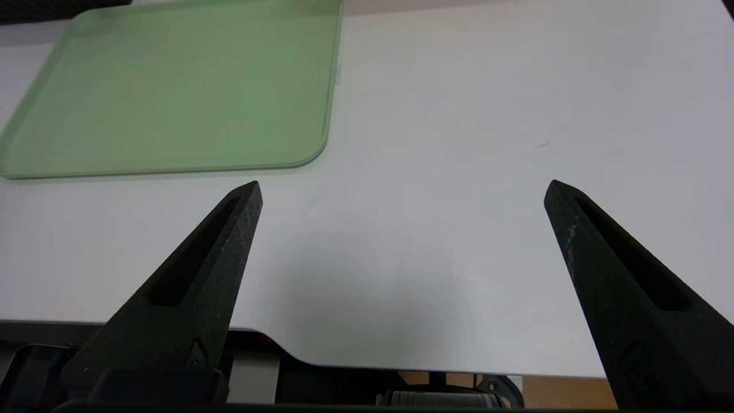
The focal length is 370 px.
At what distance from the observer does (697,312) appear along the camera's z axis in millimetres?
71

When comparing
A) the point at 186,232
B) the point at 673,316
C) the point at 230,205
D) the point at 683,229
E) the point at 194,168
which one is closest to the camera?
the point at 673,316

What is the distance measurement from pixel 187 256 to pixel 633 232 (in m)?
0.315

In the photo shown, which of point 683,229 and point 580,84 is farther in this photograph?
point 580,84

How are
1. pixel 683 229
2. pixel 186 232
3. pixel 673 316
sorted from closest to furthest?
pixel 673 316 < pixel 683 229 < pixel 186 232

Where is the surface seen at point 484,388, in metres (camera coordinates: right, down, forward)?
(0.079, 0.124, 0.255)

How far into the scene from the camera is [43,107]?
0.439 m

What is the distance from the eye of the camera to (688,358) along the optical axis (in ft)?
0.205

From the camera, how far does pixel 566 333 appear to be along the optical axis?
0.847 ft

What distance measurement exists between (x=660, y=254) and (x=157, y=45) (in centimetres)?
57.1

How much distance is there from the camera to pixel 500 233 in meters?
0.298

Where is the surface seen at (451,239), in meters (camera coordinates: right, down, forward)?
(0.065, 0.025, 0.301)

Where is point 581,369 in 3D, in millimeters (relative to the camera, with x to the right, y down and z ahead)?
(142, 107, 247)

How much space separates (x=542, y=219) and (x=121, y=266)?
1.196 ft

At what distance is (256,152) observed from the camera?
366 mm

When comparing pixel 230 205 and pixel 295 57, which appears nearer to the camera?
pixel 230 205

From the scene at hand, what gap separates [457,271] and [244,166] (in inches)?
8.71

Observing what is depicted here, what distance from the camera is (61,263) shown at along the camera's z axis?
34.0 centimetres

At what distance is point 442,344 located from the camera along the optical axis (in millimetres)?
266

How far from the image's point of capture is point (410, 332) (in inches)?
10.72

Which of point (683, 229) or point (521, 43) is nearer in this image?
point (683, 229)

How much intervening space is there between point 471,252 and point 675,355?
0.759ft

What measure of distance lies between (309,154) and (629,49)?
332 millimetres
